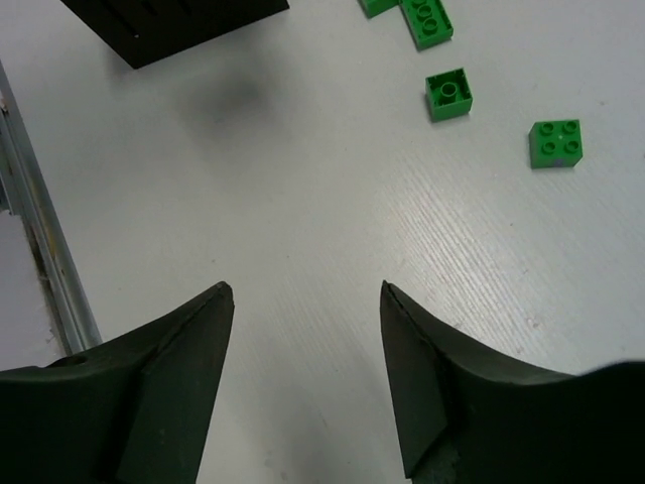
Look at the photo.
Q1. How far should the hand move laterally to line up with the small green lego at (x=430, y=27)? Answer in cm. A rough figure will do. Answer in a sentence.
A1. In the left-right direction, the small green lego at (x=430, y=27) is displaced from the claw by 10 cm to the right.

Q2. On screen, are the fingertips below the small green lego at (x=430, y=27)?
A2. Yes.

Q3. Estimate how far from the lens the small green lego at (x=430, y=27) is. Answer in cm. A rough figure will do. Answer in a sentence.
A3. Relative to the camera, the small green lego at (x=430, y=27) sits at a depth of 36 cm.

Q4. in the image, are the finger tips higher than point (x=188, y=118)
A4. No.

